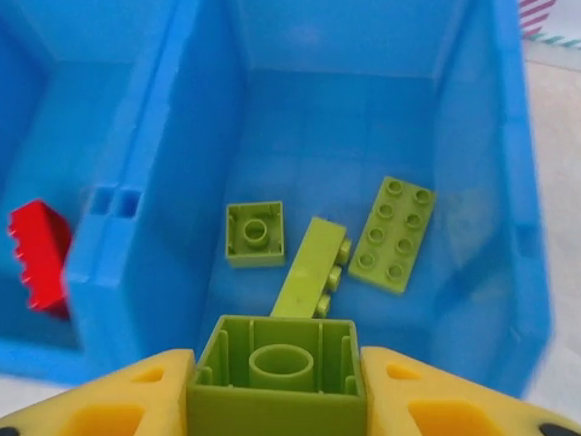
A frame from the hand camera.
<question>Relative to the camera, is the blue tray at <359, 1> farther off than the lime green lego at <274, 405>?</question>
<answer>yes</answer>
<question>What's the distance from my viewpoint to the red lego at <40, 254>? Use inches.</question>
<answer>The red lego at <40, 254> sits about 10.0in away.</answer>
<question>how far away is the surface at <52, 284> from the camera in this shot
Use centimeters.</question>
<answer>24.7cm or so.</answer>
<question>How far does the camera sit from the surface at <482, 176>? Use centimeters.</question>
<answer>It's roughly 20.3cm from the lens.</answer>
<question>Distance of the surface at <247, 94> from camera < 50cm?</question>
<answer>yes</answer>
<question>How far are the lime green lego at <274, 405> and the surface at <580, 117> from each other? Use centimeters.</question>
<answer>It comes to 31.3cm.</answer>
